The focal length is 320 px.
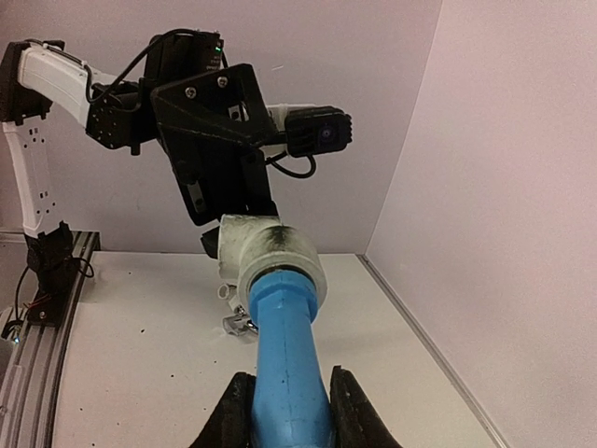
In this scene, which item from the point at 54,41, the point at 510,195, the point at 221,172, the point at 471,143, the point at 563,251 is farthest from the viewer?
the point at 471,143

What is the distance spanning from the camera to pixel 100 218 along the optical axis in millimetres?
667

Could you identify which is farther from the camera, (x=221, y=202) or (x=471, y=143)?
(x=471, y=143)

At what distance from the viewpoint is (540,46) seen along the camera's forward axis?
1.342 feet

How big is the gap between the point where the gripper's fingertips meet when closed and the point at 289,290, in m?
0.04

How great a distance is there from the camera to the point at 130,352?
1.540 ft

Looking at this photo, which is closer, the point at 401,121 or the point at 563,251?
the point at 563,251

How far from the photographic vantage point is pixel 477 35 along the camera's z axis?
55.1 centimetres

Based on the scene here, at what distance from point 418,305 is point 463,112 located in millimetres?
465

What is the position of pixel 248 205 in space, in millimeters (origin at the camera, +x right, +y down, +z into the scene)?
(-35, -15, 257)

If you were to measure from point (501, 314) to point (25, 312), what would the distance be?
900mm

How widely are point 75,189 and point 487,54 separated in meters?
0.95

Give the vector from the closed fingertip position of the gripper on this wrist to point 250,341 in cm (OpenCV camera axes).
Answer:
(-7.8, 16.3, 46.9)

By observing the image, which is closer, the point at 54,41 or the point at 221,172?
the point at 221,172

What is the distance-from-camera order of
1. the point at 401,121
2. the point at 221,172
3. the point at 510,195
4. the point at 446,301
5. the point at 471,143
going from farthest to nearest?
the point at 401,121 → the point at 446,301 → the point at 471,143 → the point at 510,195 → the point at 221,172

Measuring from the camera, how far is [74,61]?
295 millimetres

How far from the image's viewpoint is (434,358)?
1.955ft

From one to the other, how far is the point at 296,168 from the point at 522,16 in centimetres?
62.2

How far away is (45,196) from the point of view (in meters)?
0.42

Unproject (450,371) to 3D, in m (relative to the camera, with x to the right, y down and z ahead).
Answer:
(0.332, 0.307, 0.571)

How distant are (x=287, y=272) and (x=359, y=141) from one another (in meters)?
0.71

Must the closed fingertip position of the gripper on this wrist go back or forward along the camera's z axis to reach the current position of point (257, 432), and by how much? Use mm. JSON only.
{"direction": "back", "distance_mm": 26}

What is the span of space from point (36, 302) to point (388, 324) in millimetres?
732

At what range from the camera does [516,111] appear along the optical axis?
0.48 m

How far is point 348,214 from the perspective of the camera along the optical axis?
87.5 cm

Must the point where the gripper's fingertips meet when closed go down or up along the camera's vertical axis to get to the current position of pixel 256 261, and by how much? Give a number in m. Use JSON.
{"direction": "up", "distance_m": 0.036}

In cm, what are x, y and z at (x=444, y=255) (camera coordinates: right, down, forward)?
(34.2, 6.9, 66.5)
